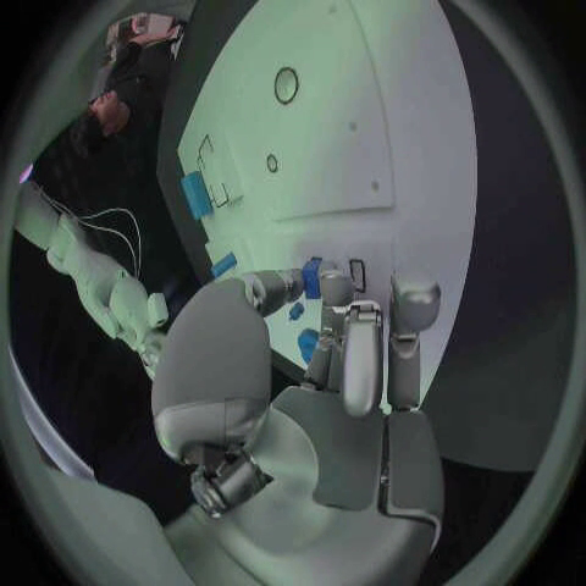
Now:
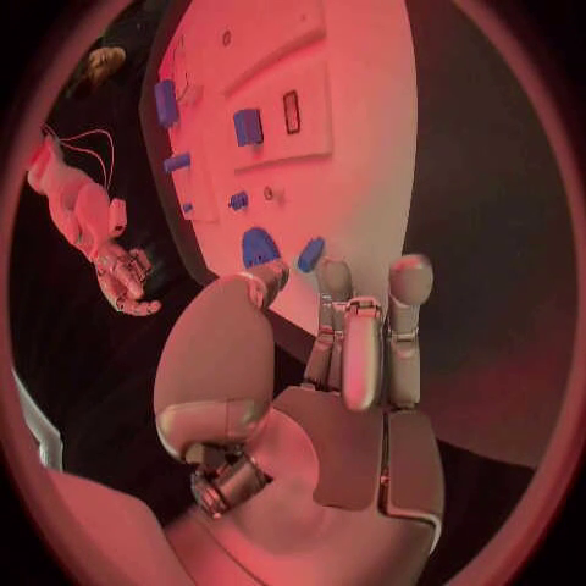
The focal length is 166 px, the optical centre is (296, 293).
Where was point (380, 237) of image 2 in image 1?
[422, 358]
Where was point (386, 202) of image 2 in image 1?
[429, 341]
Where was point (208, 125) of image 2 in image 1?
[253, 236]
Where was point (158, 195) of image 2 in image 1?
[188, 259]
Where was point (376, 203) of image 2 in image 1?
[422, 341]
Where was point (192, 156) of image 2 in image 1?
[236, 256]
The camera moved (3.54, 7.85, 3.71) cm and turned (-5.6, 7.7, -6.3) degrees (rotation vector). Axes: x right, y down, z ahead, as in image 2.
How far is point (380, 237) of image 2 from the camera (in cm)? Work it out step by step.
Same point in image 1: (422, 358)
Lens distortion: too large to triangulate
Estimated depth ~ 10.5 cm
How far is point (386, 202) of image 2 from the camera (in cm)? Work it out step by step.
Same point in image 1: (429, 341)
Lens distortion: too large to triangulate
Estimated depth ~ 9.1 cm
